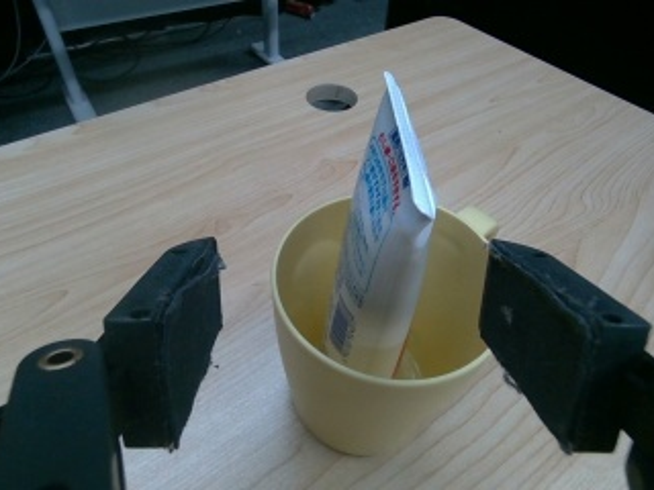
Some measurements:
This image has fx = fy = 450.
depth to pixel (432, 90) (inches):
17.6
measured distance pixel (432, 90) to the yellow mug at (362, 395) (inches):
14.8
farther from viewpoint pixel (139, 201) vs the yellow mug at (362, 395):
pixel (139, 201)
the white toothpaste tube at (381, 229) z-depth (inches):
4.8
